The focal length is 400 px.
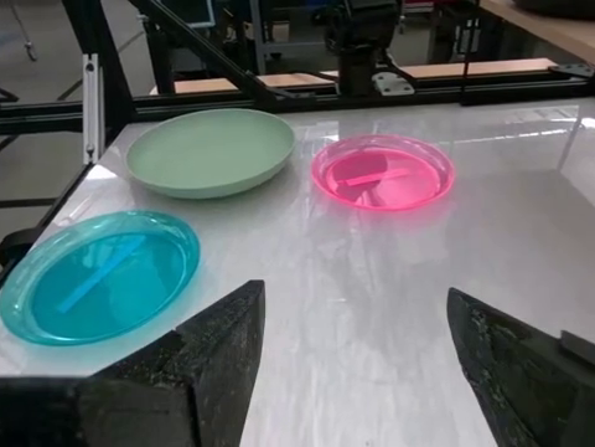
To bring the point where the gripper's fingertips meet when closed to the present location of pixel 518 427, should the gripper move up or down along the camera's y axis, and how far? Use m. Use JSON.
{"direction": "down", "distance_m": 0.019}

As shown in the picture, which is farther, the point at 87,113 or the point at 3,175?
the point at 3,175

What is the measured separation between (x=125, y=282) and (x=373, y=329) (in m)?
0.208

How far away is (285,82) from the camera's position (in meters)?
0.677

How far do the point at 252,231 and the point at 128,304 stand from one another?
0.409 ft

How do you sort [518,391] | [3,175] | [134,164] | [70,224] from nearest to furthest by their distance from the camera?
[518,391], [70,224], [134,164], [3,175]

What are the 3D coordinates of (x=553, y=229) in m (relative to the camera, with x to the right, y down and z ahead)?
(0.234, 0.005, 0.358)

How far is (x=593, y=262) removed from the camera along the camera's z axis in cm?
32.3

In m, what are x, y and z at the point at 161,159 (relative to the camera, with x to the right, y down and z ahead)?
(-0.161, -0.076, 0.485)

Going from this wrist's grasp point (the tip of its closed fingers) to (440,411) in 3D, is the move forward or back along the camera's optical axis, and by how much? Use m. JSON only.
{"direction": "forward", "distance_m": 0.130}

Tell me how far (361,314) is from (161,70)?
0.545 meters

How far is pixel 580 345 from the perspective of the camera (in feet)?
0.220

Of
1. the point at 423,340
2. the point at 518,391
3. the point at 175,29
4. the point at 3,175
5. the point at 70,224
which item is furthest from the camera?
the point at 3,175

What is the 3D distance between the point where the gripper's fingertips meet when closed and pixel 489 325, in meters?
0.037

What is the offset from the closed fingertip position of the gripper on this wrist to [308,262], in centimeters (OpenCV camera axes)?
(-0.5, 1.4, 23.8)

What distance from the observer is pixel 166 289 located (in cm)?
33.1

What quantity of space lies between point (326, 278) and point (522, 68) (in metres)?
0.561

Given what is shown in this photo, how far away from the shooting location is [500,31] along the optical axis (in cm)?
228.0

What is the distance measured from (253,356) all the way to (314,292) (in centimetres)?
23.0

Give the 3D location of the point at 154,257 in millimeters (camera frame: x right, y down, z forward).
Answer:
(-128, 31, 364)

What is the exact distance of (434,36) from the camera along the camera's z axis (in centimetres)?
269.4

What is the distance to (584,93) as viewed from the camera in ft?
1.890

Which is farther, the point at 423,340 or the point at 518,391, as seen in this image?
the point at 423,340

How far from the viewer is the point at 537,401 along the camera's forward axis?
6.8cm

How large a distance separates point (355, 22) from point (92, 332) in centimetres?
46.9

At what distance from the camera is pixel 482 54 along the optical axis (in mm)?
2428

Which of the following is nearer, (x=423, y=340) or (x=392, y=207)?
(x=423, y=340)
